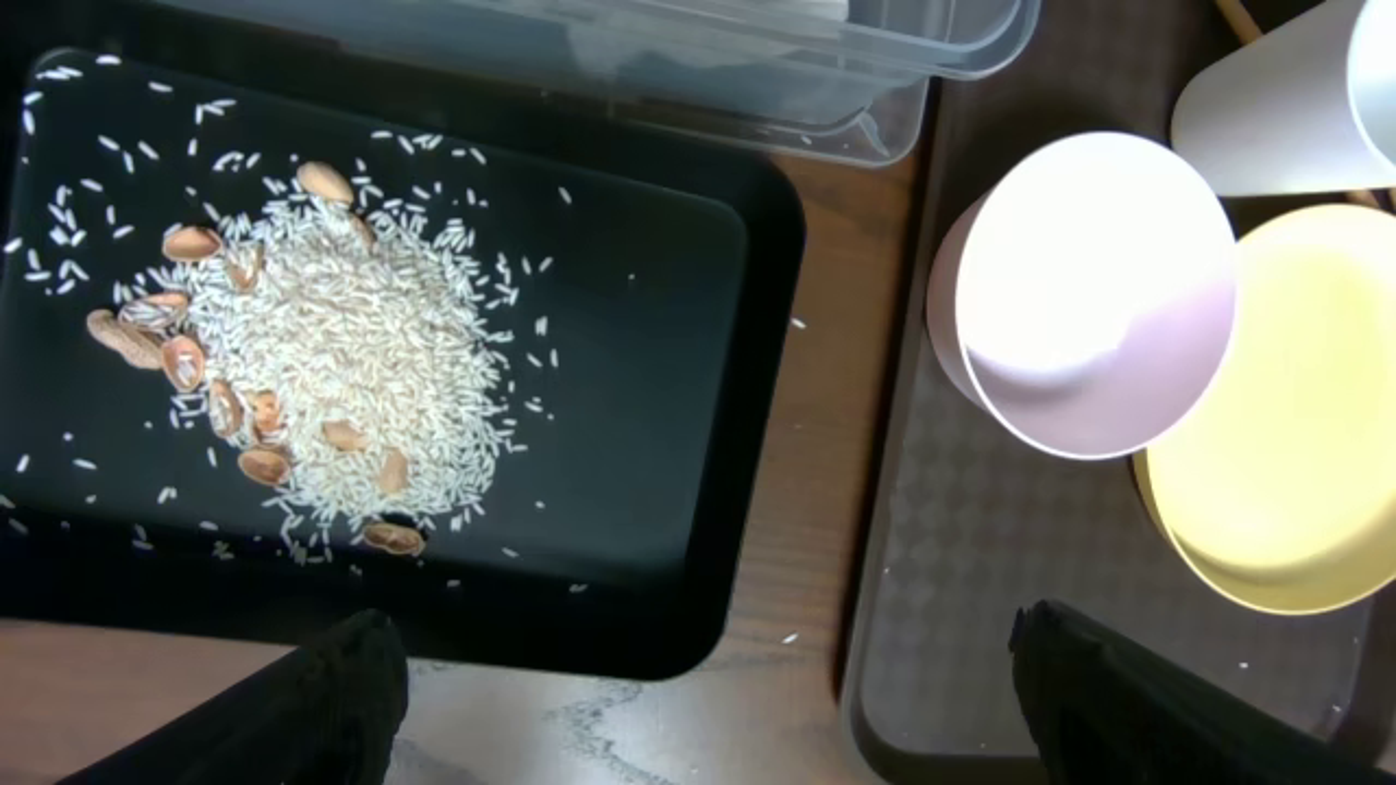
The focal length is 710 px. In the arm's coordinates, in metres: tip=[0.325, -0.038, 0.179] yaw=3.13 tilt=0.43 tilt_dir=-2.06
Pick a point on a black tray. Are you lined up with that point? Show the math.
Black tray: at (657, 295)
Where the gripper would land: (603, 444)
Offset right in the image ≈ 0.020 m
Offset up in the image ≈ 0.058 m
Image right, in the arm's axes = (cos(yaw), sin(yaw)) = (cos(3.13), sin(3.13)) = (-1.000, 0.012)
Image up, in the arm's axes = (-sin(yaw), cos(yaw)) = (-0.012, -1.000)
Move = offset right * image right + offset up * image up = 0.020 * (-1.000, 0.012) + 0.058 * (-0.012, -1.000) = (-0.021, -0.058) m
Target = tip + move = (0.325, -0.038) + (-0.021, -0.058) = (0.304, -0.096) m
Length of the move = sqrt((-0.021)^2 + (-0.058)^2) = 0.062 m
Lined up (within 0.02 m)? 0.062 >= 0.02, so no
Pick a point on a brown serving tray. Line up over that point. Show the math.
Brown serving tray: at (1011, 526)
Where the gripper would land: (603, 444)
Offset right in the image ≈ 0.178 m
Offset up in the image ≈ -0.040 m
Image right, in the arm's axes = (cos(yaw), sin(yaw)) = (cos(3.13), sin(3.13)) = (-1.000, 0.012)
Image up, in the arm's axes = (-sin(yaw), cos(yaw)) = (-0.012, -1.000)
Move = offset right * image right + offset up * image up = 0.178 * (-1.000, 0.012) + (-0.040) * (-0.012, -1.000) = (-0.178, 0.042) m
Target = tip + move = (0.325, -0.038) + (-0.178, 0.042) = (0.147, 0.004) m
Length of the move = sqrt((-0.178)^2 + 0.042^2) = 0.183 m
Lined up to begin with (within 0.02 m)? 0.183 >= 0.02, so no
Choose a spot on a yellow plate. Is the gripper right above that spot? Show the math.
Yellow plate: at (1268, 478)
Where the gripper would land: (603, 444)
Offset right in the image ≈ 0.312 m
Offset up in the image ≈ -0.021 m
Image right, in the arm's axes = (cos(yaw), sin(yaw)) = (cos(3.13), sin(3.13)) = (-1.000, 0.012)
Image up, in the arm's axes = (-sin(yaw), cos(yaw)) = (-0.012, -1.000)
Move = offset right * image right + offset up * image up = 0.312 * (-1.000, 0.012) + (-0.021) * (-0.012, -1.000) = (-0.312, 0.025) m
Target = tip + move = (0.325, -0.038) + (-0.312, 0.025) = (0.013, -0.013) m
Length of the move = sqrt((-0.312)^2 + 0.025^2) = 0.313 m
Lined up (within 0.02 m)? 0.313 >= 0.02, so no
